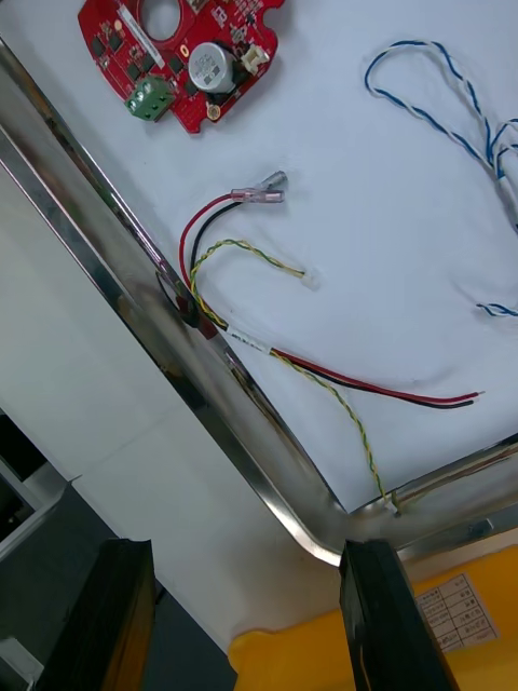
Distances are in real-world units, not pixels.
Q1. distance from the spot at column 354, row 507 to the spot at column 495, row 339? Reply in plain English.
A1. My estimate is 113mm.

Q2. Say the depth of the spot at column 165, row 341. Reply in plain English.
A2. 196mm from the camera.

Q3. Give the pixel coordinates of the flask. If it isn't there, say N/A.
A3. N/A

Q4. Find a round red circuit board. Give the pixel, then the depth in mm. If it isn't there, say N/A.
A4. column 178, row 49, 173mm

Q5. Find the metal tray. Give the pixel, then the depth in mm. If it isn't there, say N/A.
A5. column 307, row 534, 212mm

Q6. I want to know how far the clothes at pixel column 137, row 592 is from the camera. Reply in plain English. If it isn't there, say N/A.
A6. N/A

